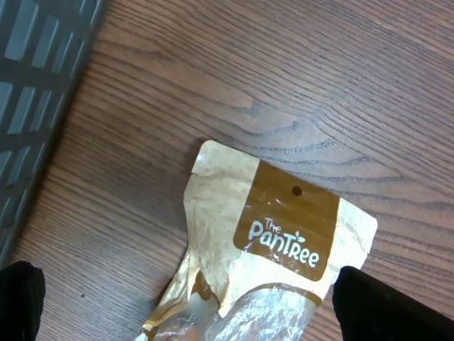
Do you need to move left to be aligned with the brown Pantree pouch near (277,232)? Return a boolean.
False
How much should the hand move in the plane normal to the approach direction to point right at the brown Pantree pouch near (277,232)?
0.064 meters right, 0.058 meters down.
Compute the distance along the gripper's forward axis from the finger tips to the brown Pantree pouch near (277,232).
Approx. 0.099 meters.
